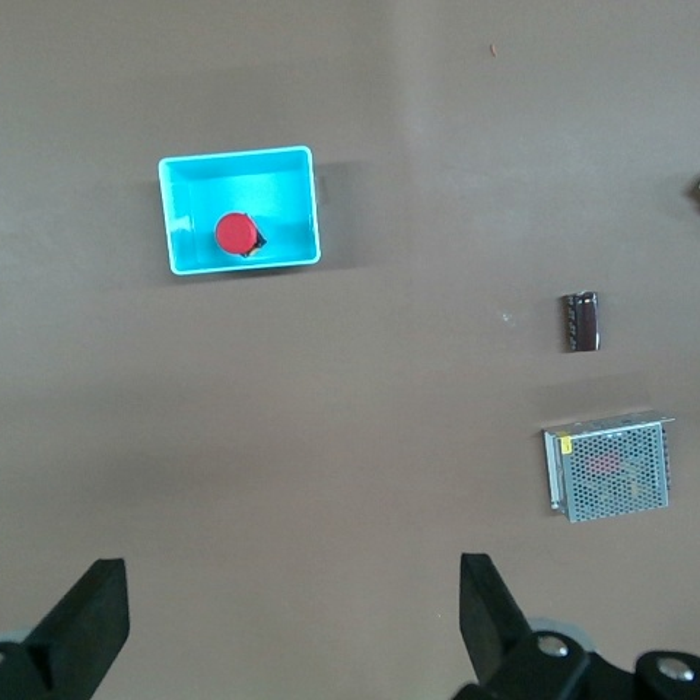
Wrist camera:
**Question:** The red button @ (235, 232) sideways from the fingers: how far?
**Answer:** Left: 8.1 cm

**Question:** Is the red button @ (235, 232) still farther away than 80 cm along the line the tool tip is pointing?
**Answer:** Nope

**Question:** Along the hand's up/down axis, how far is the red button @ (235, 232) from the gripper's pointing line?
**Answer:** Up: 14.5 cm

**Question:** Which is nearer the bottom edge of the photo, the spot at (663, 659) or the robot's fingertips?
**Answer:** The spot at (663, 659)

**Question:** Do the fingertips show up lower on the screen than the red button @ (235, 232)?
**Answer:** Yep

